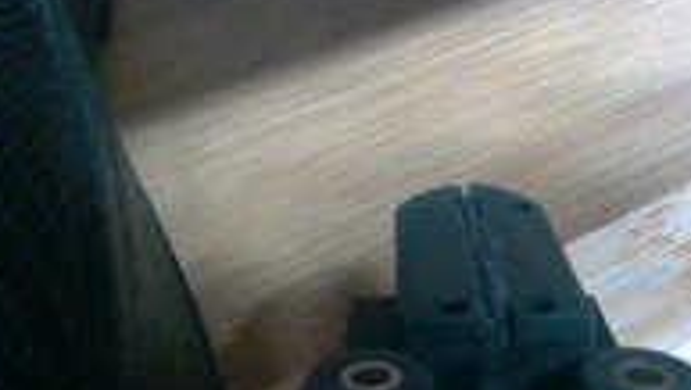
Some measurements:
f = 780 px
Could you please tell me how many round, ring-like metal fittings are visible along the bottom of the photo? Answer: There are two round, ring-like metal fittings.
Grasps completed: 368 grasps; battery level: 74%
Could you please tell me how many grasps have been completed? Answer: 368 grasps
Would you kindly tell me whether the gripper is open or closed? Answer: The gripper is closed.
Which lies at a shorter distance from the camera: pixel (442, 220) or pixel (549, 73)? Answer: Pixel (442, 220).
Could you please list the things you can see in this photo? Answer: I can see a dark gripper, a light brown surface with a wood-like grain, and a dark, textured object with a curved edge on the left.
